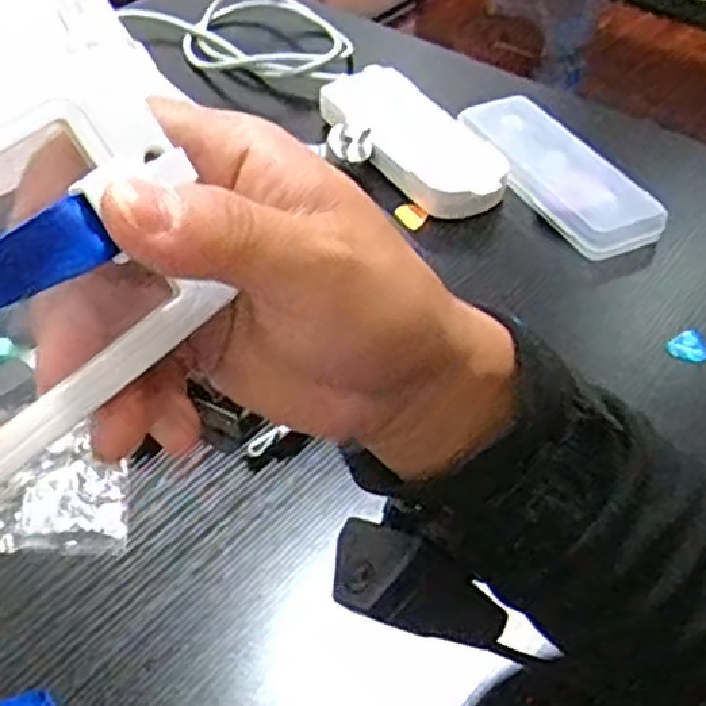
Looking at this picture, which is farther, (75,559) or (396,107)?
(396,107)

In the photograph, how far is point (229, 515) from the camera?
1.537ft

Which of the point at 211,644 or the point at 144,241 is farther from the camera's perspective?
the point at 211,644

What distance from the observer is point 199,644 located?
42.0 cm

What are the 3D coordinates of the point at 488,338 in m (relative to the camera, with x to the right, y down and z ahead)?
(0.042, -0.004, 0.268)

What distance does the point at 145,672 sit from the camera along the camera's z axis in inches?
16.08

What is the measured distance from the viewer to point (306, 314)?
21.6cm

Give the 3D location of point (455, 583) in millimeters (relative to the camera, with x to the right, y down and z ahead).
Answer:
(35, 79, 302)

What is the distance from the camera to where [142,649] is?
0.416 m

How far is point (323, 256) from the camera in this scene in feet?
0.695

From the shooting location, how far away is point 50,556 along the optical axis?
0.445 meters

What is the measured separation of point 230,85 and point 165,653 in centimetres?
55.0

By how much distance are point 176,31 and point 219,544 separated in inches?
22.72

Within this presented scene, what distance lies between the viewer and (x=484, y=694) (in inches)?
15.30

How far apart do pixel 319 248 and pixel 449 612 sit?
0.153 metres

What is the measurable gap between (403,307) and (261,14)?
0.718 metres

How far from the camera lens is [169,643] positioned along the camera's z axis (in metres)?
0.419

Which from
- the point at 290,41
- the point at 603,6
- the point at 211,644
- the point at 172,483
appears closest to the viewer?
the point at 211,644

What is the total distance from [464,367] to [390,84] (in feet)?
1.752

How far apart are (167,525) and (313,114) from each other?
0.437 metres

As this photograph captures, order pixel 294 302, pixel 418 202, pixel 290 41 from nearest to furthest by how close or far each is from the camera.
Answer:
1. pixel 294 302
2. pixel 418 202
3. pixel 290 41

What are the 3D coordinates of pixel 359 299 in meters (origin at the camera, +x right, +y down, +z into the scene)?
(0.002, -0.013, 0.219)

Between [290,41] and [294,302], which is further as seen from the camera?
[290,41]
